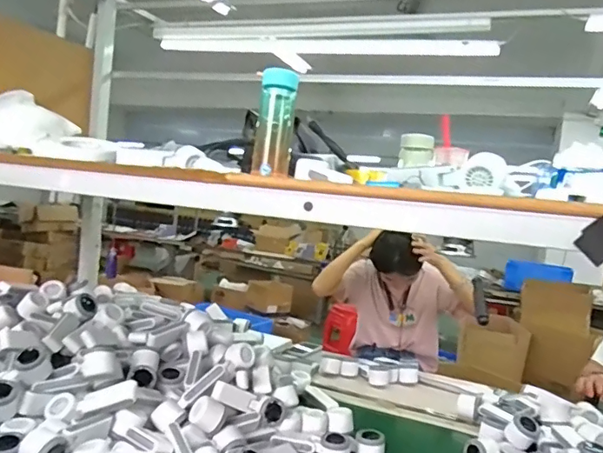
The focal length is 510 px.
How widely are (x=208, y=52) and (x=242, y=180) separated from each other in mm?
1711

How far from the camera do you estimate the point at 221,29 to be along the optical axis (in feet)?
7.207

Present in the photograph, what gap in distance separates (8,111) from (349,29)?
148.2 centimetres

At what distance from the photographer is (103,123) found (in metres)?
1.827

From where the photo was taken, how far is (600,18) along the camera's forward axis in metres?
1.386

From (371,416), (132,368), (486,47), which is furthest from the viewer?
(371,416)

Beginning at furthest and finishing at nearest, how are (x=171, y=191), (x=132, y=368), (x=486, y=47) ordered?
(x=486, y=47)
(x=132, y=368)
(x=171, y=191)

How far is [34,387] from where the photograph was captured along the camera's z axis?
996mm

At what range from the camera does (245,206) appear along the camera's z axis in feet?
2.483

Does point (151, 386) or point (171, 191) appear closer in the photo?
point (171, 191)

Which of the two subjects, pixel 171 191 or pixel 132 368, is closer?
pixel 171 191

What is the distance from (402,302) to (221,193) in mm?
1334

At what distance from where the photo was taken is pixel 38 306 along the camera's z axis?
3.979ft

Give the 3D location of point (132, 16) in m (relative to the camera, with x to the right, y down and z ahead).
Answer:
(-0.602, -0.750, 1.847)

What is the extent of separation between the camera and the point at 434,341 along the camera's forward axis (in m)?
1.950

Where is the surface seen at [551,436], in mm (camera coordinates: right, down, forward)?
(550, 461, 1119)

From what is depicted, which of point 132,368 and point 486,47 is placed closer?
point 132,368

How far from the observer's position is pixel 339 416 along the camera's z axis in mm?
1174

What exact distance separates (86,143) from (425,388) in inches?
47.44

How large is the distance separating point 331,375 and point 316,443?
0.556 meters

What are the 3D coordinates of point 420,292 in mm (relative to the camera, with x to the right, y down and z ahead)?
(452, 250, 1935)

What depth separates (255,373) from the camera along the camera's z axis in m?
1.181

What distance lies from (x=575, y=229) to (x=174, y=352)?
912 millimetres
